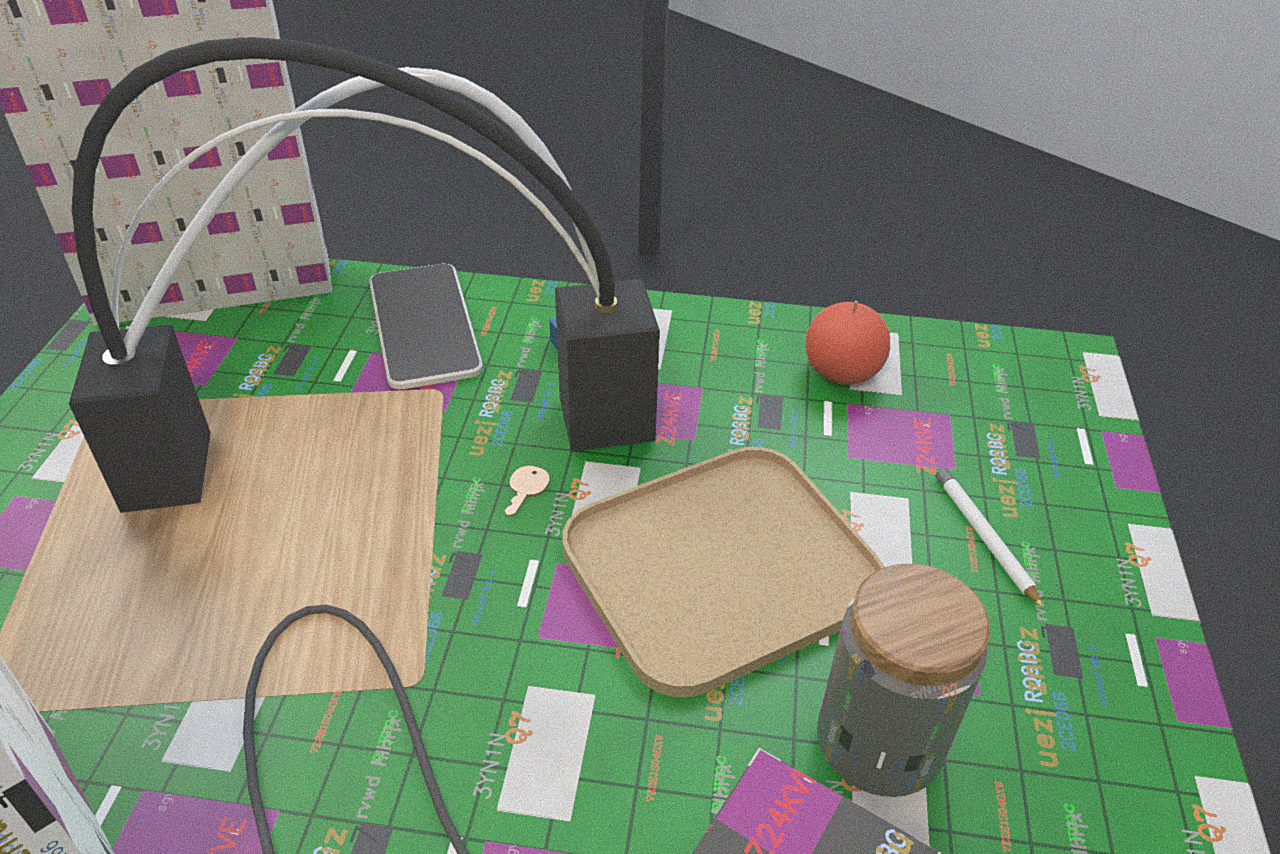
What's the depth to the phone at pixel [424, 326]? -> roughly 88.8 cm
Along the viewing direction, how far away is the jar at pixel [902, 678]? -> roughly 51.9 cm
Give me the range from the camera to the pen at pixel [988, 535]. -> roughly 72.8 cm
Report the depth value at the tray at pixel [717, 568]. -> roughly 71.0 cm
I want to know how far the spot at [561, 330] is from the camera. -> roughly 74.7 cm
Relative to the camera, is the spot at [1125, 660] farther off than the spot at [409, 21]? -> no
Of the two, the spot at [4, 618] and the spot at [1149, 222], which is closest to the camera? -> the spot at [4, 618]
